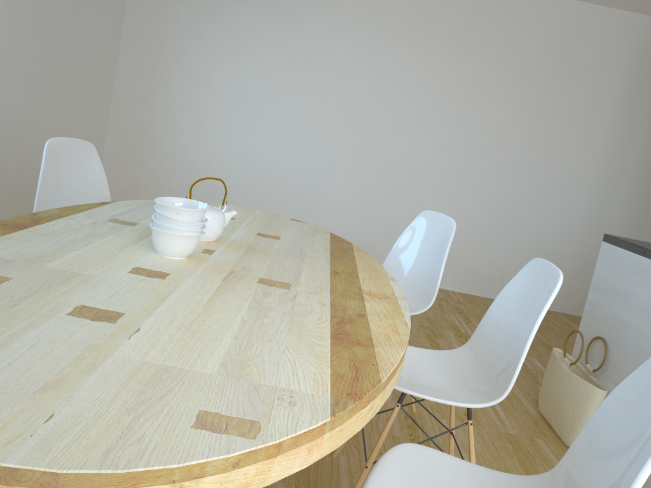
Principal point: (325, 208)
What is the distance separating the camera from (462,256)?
5.11 metres

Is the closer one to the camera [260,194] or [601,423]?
[601,423]

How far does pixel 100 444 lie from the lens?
26.9 inches

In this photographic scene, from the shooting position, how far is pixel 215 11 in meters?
4.85

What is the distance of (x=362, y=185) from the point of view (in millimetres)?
5032

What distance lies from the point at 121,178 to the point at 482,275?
11.1ft

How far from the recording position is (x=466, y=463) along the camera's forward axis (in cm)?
131

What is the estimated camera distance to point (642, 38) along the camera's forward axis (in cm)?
485

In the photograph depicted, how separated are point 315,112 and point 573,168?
2.34 meters

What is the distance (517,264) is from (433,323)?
1.50 metres

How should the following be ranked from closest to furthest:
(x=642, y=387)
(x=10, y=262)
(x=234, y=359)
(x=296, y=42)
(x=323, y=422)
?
(x=323, y=422) < (x=234, y=359) < (x=642, y=387) < (x=10, y=262) < (x=296, y=42)

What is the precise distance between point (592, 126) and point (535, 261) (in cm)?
362

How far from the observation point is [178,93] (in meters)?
4.94

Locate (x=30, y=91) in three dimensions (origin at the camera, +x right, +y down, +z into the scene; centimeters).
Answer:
(-190, -75, 362)

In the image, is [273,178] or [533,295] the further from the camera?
[273,178]

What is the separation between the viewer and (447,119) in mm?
4953

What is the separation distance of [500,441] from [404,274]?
2.75 ft

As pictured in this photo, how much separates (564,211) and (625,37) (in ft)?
5.16

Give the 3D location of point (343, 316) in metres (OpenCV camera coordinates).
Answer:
(0.04, 0.26, 1.37)

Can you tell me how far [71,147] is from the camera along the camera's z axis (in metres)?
2.64

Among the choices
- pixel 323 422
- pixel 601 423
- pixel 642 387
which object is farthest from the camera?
pixel 601 423

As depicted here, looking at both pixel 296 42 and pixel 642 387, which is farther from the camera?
pixel 296 42

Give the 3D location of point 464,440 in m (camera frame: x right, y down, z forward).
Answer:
(0.59, 0.99, 2.40)
